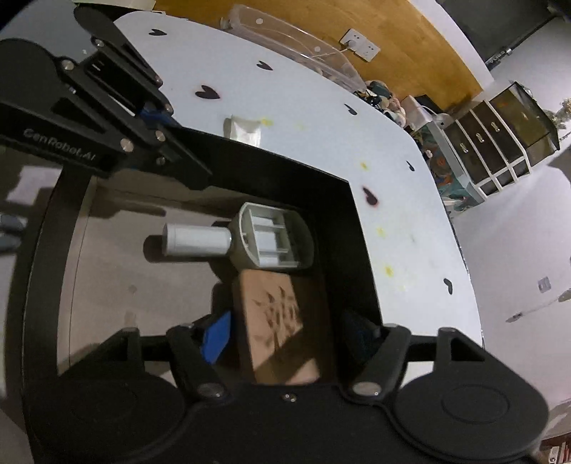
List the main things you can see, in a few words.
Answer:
Black open box, white object with a handle, brown block, clear plastic bin, white table, wall outlet, black gripper parts
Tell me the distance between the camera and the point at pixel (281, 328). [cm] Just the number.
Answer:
16.2
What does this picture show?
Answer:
A black gripper is over a black open box holding a white object with a handle and a brown block, on a white surface with dark heart-like spots.
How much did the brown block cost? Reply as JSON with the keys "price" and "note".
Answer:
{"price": null, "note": "The photo can't show what the brown block cost."}
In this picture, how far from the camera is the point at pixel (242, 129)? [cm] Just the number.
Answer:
24.7
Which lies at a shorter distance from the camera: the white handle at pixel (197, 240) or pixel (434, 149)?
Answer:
white handle at pixel (197, 240)
